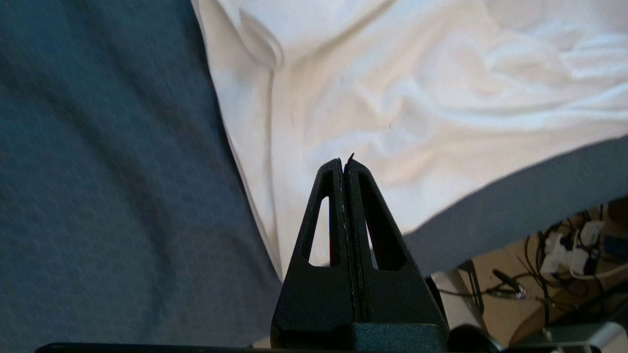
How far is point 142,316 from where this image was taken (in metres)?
0.17

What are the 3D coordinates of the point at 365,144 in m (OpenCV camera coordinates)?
(0.032, -0.023, 0.202)

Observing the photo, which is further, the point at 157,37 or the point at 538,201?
the point at 538,201

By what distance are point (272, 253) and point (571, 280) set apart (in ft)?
4.46

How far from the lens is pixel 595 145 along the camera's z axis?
1.003 feet

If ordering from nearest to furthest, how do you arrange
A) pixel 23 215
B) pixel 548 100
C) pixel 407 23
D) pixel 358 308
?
1. pixel 358 308
2. pixel 23 215
3. pixel 407 23
4. pixel 548 100

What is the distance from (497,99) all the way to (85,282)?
0.28 meters

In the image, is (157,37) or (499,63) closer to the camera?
(157,37)

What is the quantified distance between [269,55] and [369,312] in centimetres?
14.4

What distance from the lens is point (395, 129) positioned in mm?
212

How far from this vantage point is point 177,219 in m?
0.17

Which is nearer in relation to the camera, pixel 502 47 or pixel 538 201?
pixel 502 47

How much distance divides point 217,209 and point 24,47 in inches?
4.43

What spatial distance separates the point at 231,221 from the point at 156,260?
43mm

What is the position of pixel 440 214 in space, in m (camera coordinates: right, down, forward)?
(0.099, 0.026, 0.253)

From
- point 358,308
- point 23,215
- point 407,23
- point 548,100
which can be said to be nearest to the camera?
point 358,308

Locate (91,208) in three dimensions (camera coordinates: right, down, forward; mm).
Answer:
(-109, 14, 155)

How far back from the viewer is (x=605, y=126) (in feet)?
0.94

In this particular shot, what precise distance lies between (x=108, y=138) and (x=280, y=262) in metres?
0.11

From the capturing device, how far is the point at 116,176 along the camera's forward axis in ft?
0.52

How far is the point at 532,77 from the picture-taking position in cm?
25.2

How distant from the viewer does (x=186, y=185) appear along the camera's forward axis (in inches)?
6.69

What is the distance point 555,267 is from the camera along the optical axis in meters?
1.11
